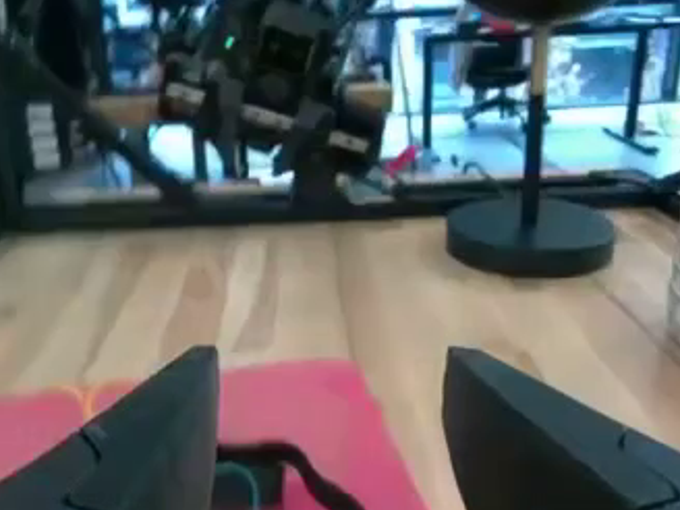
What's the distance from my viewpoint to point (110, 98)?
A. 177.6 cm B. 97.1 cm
A
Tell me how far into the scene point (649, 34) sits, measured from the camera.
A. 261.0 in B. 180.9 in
B
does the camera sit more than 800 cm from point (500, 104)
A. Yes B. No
B
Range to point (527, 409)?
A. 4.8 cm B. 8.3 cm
B
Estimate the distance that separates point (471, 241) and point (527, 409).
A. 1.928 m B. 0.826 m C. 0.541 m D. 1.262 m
C
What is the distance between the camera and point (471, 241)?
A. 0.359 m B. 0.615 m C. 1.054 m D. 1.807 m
B
